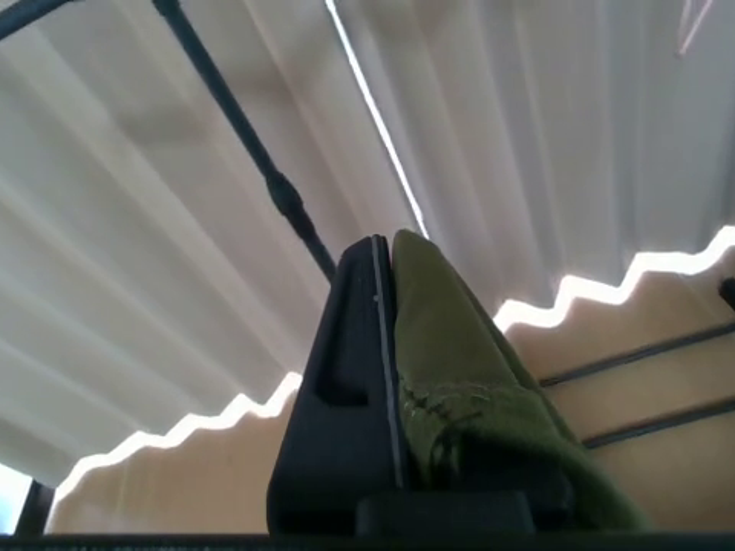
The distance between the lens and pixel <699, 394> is 107 centimetres.
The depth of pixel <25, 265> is 99 centimetres.
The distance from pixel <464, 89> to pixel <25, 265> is 92 centimetres.
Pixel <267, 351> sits 133 centimetres from the camera.
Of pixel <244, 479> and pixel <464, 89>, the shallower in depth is pixel <464, 89>.
